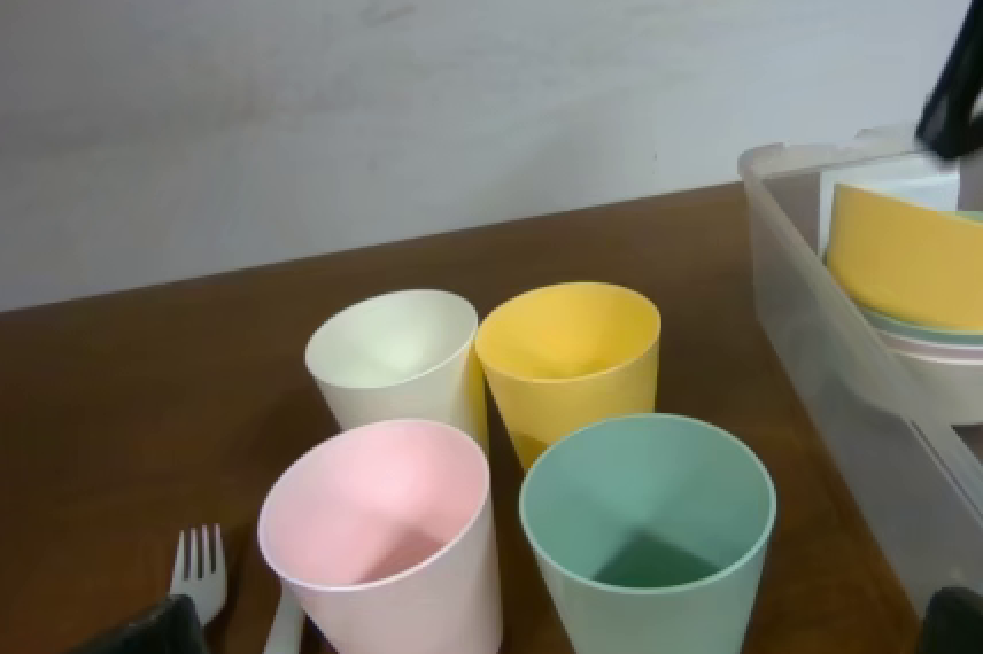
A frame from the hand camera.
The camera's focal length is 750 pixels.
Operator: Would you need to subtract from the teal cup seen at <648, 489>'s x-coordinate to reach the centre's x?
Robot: yes
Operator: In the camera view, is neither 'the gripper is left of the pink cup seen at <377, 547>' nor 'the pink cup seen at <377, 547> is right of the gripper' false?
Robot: no
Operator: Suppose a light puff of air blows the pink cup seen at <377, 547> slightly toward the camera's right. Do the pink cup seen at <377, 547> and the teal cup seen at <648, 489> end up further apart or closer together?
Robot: closer together
